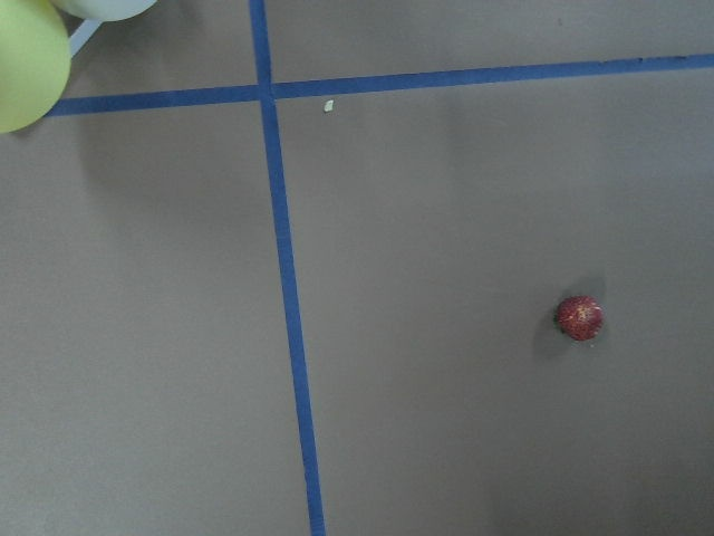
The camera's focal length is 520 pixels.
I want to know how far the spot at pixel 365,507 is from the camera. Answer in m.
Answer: 0.364m.
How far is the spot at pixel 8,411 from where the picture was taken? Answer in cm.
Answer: 32.3cm.
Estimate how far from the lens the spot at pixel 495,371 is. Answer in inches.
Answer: 14.6in.
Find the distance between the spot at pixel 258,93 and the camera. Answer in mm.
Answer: 330mm.
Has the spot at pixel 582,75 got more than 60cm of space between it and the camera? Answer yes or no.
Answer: No.
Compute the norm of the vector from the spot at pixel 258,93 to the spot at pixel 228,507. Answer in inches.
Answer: 10.8in.
